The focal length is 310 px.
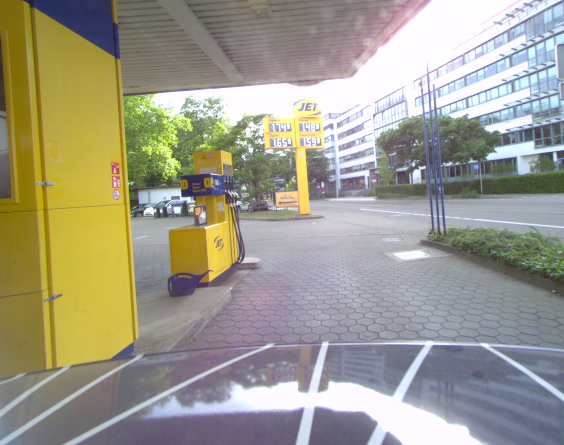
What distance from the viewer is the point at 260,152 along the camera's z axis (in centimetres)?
2619

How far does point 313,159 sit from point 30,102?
6318cm

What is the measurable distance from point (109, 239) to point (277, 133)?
18266 mm

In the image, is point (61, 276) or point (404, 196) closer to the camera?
point (61, 276)

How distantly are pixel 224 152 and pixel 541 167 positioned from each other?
103ft

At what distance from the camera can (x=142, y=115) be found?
36794 mm

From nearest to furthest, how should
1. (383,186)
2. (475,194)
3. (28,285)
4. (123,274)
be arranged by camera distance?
(28,285)
(123,274)
(475,194)
(383,186)

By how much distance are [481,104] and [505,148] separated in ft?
23.0

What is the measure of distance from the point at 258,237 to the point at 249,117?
52.8ft

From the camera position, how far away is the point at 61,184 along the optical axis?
2400mm

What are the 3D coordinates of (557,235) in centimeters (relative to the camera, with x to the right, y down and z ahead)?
(874, 46, 872)

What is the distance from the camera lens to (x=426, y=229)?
1245cm

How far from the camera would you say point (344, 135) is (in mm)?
76337

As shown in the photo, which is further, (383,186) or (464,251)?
(383,186)

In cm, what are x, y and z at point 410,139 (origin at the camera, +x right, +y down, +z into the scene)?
(1628, -1029, 3593)

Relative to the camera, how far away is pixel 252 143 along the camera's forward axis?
26868 millimetres

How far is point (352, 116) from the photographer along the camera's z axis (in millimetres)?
71299

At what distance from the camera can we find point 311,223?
18.2m

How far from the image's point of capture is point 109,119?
2828 millimetres

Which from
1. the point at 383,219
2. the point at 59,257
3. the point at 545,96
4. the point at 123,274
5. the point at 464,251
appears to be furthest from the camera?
the point at 545,96

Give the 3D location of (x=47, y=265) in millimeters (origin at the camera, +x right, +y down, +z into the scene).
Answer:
(-1487, 258, 2303)

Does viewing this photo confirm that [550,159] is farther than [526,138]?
No

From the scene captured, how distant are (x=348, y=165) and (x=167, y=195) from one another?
4934 cm
